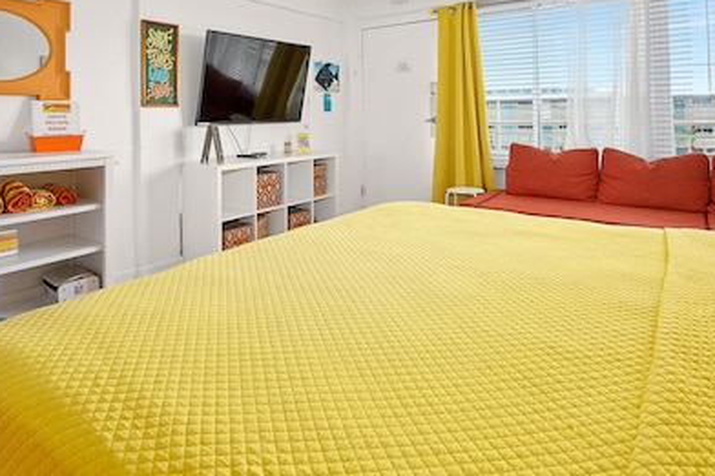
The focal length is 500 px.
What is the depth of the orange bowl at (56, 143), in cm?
280.9
